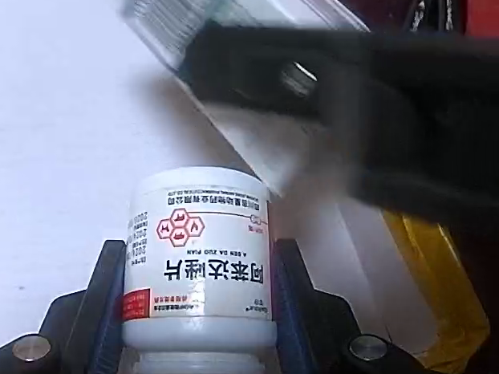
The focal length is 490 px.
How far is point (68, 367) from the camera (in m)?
0.073
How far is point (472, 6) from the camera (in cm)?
27.1
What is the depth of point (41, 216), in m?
0.133
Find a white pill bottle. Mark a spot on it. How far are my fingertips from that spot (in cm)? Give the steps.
Where the fingertips would meet: pixel (193, 258), depth ≈ 13.1 cm
White pill bottle: pixel (198, 327), depth ≈ 8.6 cm
Forward = object depth − fingertip depth = 8.6 − 13.1 = -4.5 cm
Right of the fingertips ≈ 0.1 cm
Down from the fingertips ≈ 0.2 cm
Total distance = √(forward² + right² + down²) = √((-4.5)² + 0.1² + 0.2²) = 4.5 cm
